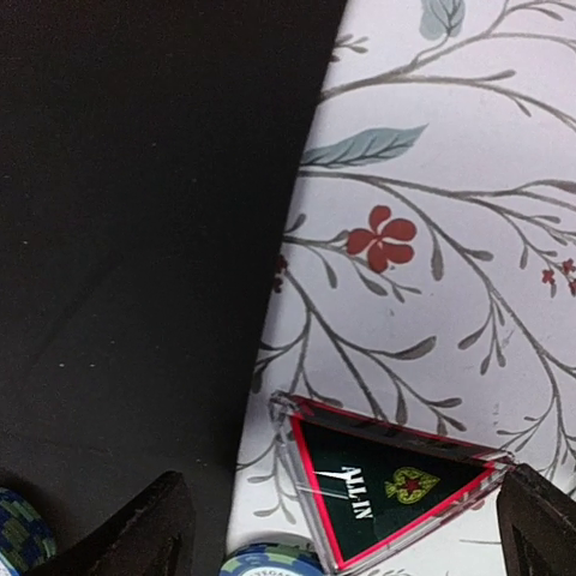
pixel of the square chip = Not found.
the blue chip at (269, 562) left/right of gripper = Left.
